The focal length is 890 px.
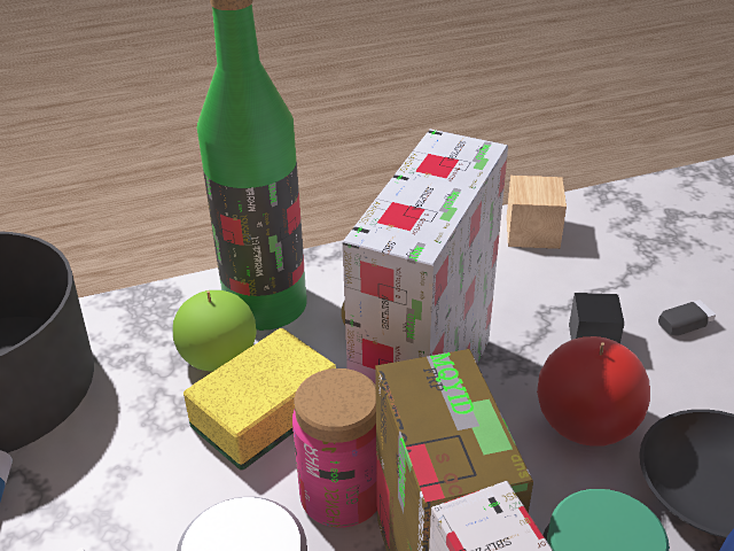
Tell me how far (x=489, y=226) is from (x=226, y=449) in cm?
25.7

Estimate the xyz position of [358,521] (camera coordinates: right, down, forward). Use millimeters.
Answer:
(-6, 171, 618)

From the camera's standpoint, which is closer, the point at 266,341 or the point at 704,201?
the point at 266,341

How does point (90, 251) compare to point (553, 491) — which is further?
point (90, 251)

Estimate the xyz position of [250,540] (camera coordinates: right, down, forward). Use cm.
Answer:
(-7.6, 17.2, 57.8)

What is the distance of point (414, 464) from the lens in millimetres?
473

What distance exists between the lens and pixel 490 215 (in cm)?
65.1

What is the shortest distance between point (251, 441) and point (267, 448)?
2.4 centimetres

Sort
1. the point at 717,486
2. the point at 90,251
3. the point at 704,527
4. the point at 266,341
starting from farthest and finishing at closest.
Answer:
the point at 90,251 → the point at 266,341 → the point at 717,486 → the point at 704,527

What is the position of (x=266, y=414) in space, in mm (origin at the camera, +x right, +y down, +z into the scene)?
(-74, 103, 656)

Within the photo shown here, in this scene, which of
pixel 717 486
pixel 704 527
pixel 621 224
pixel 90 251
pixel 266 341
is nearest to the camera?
pixel 704 527

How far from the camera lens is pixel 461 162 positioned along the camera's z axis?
63.0 cm

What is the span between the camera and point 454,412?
1.646 feet

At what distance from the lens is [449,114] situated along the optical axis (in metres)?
2.417

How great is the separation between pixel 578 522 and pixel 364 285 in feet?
0.652

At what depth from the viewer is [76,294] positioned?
2.317 ft

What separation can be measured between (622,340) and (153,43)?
2.355m

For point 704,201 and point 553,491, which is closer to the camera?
point 553,491

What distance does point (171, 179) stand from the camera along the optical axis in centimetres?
218.0

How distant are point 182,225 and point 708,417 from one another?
1.533m

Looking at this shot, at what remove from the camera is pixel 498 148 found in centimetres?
64.4

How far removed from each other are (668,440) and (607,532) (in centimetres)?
22.6

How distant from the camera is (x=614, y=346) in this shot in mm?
657
